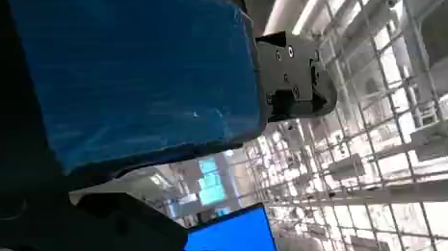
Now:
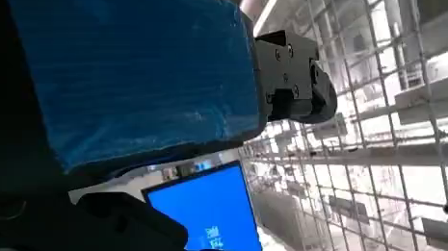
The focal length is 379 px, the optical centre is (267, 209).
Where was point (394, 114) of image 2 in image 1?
[411, 152]
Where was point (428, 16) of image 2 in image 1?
[436, 57]
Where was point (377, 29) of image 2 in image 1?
[387, 72]
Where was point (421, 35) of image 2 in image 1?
[431, 74]
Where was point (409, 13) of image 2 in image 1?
[418, 55]
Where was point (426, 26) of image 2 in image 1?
[435, 66]
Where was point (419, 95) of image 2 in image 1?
[435, 132]
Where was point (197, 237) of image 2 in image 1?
out of view
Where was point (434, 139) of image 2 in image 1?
out of view
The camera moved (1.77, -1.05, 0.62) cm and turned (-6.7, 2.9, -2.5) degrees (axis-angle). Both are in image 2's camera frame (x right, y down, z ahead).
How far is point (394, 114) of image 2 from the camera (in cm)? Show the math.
In image 1: (411, 152)
Lens distortion: small
With the camera's turn undone = (411, 152) rotated by (6.7, -2.9, 2.5) degrees = (396, 113)
Parallax in x = 396 - 394 = 2 px, too small to triangulate
Depth ~ 359.2 cm
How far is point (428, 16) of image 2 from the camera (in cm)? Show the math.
In image 1: (436, 57)
Lens distortion: small
With the camera's turn undone = (436, 57) rotated by (6.7, -2.9, 2.5) degrees = (430, 14)
Parallax in x = 430 - 428 = 2 px, too small to triangulate
Depth ~ 286.6 cm
